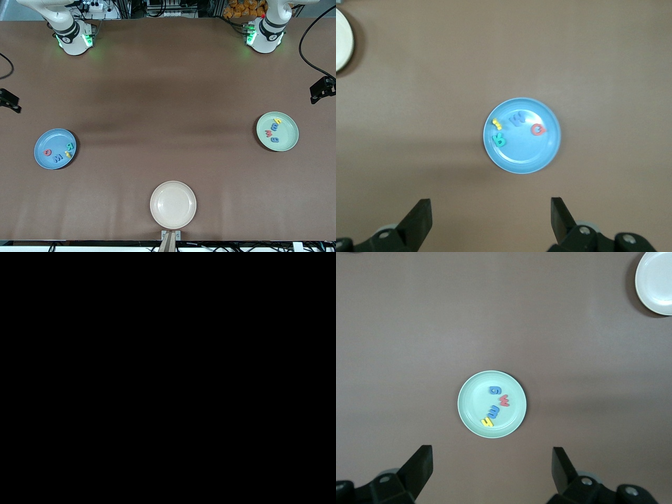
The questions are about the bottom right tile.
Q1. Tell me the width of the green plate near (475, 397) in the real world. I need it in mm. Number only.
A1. 201

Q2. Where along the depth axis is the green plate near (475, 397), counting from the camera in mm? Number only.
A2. 607

